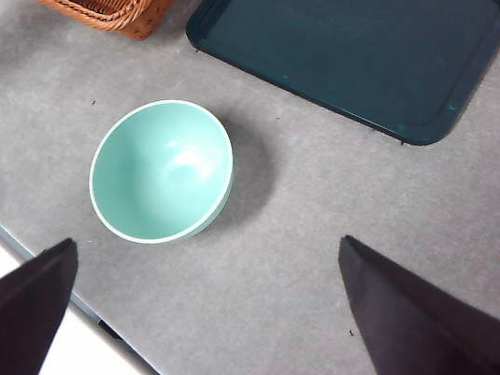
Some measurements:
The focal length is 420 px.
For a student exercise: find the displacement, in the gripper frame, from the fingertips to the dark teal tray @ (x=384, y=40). Right: 0.156m, up: 0.026m, forward: 0.280m.
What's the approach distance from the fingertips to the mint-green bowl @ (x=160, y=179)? 0.245m.
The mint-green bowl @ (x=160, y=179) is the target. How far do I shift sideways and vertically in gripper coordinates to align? Left: 0.044m, down: 0.093m.
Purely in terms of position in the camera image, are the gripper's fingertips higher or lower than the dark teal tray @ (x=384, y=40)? Lower.
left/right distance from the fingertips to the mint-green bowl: Left: 0.044m.
